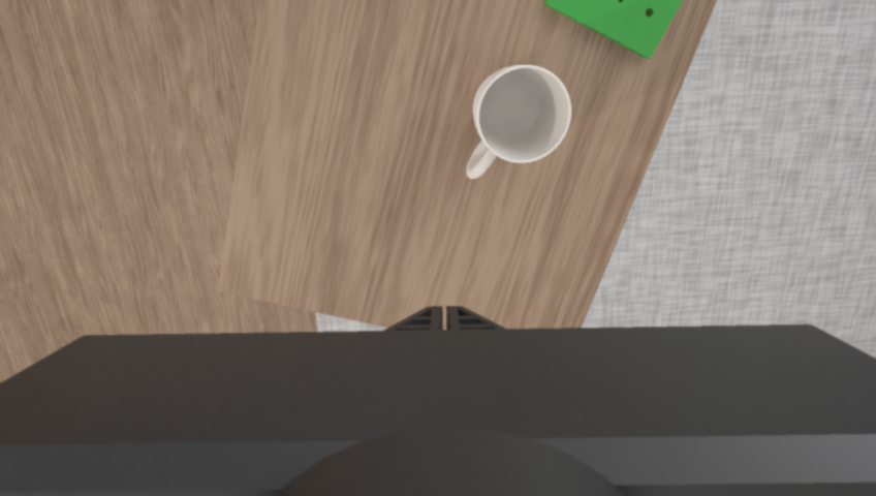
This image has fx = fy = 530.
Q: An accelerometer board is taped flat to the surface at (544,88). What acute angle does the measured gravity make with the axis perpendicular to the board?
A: 84°
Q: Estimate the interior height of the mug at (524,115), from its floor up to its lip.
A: 8 cm
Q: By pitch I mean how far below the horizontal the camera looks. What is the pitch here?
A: 69°
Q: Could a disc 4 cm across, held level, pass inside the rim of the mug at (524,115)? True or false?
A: True
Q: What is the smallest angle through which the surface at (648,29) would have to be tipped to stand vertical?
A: 90°
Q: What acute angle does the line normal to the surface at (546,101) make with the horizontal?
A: 7°
